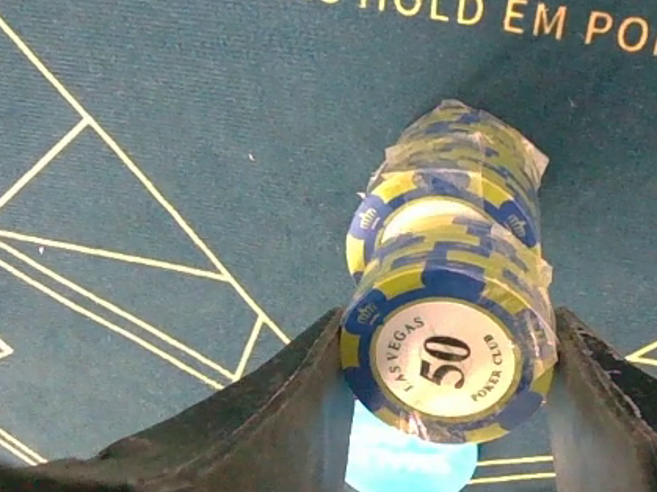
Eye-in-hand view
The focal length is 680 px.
range the surface at (27, 356) to the surface at (217, 97) ... 12.3 centimeters
farther object (the surface at (140, 182) | the surface at (27, 356)) ... the surface at (27, 356)
the surface at (554, 403) depth estimate ... 13.6 centimeters
